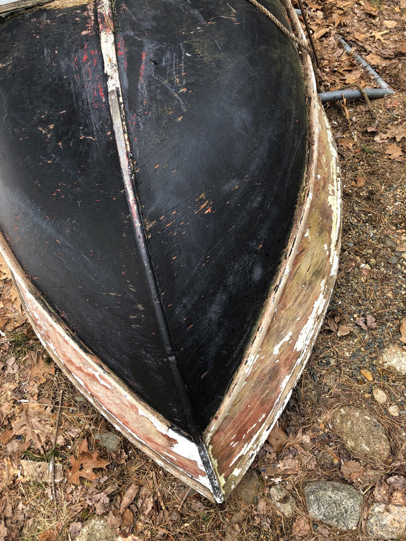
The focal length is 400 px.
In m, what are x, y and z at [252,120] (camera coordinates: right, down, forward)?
(0.24, -0.72, 1.96)

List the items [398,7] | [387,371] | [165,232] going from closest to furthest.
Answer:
[165,232] → [387,371] → [398,7]

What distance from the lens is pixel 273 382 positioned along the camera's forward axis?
2.19m

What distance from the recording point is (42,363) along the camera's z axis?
3062mm

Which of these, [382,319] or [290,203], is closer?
[290,203]

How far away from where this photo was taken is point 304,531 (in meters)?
2.27

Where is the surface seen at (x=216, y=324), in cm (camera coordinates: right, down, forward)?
(6, 25, 185)

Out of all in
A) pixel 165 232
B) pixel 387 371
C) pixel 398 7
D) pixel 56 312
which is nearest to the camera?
pixel 165 232

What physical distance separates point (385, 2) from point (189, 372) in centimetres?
507

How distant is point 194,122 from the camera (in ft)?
5.95

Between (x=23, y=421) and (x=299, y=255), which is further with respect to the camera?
(x=23, y=421)

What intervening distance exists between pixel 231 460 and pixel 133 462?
861 millimetres

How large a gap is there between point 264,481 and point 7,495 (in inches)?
64.4

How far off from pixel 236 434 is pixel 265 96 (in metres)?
1.70

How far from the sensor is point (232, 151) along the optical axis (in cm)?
189

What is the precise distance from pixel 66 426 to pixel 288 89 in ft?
8.37

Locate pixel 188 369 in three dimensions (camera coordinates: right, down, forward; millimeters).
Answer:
(-63, 437, 1787)

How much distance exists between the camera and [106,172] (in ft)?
5.71

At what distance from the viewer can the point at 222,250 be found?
72.9 inches

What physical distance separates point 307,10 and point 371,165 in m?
2.60

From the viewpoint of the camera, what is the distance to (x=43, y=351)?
312 cm

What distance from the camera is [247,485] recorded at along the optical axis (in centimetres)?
243

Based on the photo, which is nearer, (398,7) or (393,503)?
(393,503)
